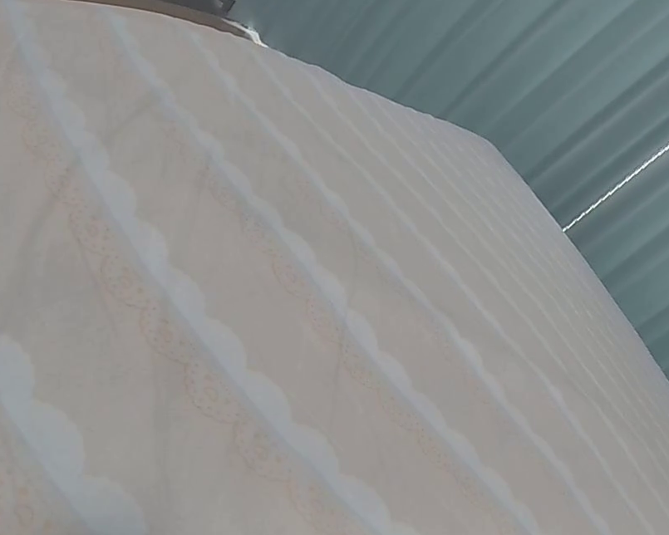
hey which is further back, point <401, 490> or point <589, 125>
point <589, 125>
need distance point <351, 143> to point <310, 2>
185.5 cm
At what distance from the camera does point <351, 143> appear?
43.0 cm
Distance of point <310, 2> from the lens?
192.1 cm
Length of the straight line joining point <115, 215> and point <401, 490>?
18.0 cm
So which is further, point <115, 215> or point <355, 45>?
point <355, 45>
At what distance from the camera does point <557, 397> appear?
34.0 cm
